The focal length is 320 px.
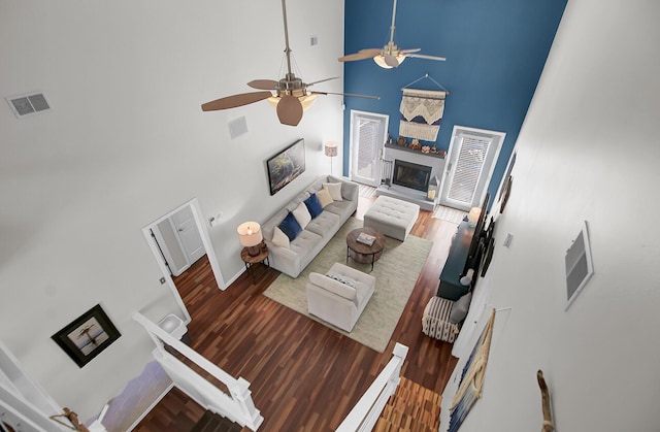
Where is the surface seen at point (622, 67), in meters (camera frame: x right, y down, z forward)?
(1.17, -0.60, 1.29)

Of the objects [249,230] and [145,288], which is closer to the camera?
[145,288]

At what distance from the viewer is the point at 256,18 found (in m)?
4.75

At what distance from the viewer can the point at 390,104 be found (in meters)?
7.38

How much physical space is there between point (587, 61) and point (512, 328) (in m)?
1.79

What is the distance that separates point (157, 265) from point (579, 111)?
462 centimetres

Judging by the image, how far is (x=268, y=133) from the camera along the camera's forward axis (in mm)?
5734

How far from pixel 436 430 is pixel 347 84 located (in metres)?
6.96

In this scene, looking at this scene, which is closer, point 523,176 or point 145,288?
point 523,176

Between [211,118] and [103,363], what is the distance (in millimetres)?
3429

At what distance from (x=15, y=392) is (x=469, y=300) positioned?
4.95 metres

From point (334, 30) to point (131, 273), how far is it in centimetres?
588

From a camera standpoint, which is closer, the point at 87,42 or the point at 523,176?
the point at 87,42

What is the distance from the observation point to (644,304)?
69 cm

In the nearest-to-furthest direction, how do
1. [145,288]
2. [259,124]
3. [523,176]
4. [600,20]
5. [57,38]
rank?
[600,20], [57,38], [523,176], [145,288], [259,124]

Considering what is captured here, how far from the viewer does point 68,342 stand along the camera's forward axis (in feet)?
11.4

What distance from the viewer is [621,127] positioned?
3.60ft

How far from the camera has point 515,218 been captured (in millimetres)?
3068

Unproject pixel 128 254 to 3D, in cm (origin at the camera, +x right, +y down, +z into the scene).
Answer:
(-244, 46, 388)

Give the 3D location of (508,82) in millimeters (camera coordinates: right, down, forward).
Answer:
(3374, -2509, 6055)

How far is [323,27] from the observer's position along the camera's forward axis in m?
6.27

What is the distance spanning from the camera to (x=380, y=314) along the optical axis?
5395 mm

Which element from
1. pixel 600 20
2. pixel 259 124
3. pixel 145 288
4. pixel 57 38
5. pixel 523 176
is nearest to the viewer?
pixel 600 20
